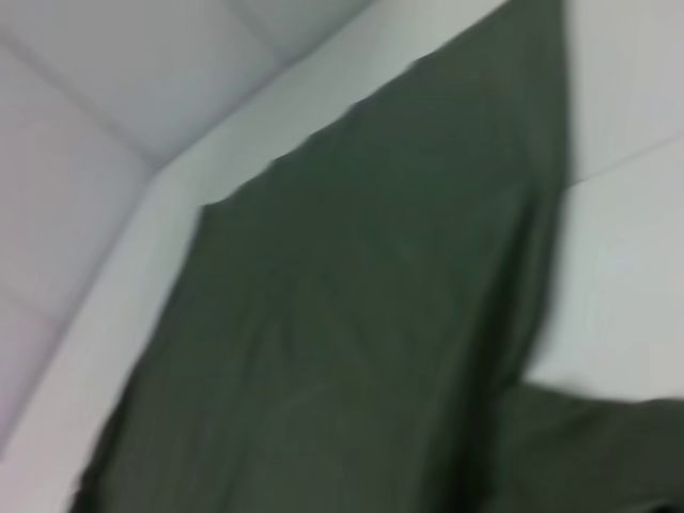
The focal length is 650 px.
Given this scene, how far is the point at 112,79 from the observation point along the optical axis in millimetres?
1110

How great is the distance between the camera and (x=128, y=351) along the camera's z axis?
0.768 metres

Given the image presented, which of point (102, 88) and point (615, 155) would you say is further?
point (102, 88)

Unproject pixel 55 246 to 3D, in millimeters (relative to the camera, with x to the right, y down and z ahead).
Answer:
(-479, -21, 1067)

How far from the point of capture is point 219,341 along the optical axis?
60.3 centimetres

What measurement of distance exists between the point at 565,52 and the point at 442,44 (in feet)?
0.648

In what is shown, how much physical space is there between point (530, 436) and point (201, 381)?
0.355m

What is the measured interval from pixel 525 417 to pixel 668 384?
0.064 meters

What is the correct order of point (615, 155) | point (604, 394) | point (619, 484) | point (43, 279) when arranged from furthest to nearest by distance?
point (43, 279) → point (615, 155) → point (604, 394) → point (619, 484)

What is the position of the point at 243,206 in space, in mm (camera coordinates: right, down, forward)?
(-128, -64, 789)

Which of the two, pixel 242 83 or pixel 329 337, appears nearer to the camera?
pixel 329 337

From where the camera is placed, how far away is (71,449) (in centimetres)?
70.7

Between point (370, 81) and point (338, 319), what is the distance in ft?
1.181

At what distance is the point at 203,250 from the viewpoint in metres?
0.789

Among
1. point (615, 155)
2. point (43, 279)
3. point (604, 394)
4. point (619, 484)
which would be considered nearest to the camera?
point (619, 484)

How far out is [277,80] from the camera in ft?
3.374

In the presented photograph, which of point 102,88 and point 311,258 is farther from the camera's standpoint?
point 102,88

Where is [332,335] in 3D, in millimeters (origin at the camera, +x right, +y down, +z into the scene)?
(-11, 55, 471)

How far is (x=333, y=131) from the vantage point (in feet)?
2.372

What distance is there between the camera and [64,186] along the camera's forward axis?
110.5 centimetres

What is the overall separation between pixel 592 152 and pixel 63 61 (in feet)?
3.220

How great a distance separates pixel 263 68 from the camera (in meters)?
1.035

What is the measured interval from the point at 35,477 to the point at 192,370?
27.9 centimetres
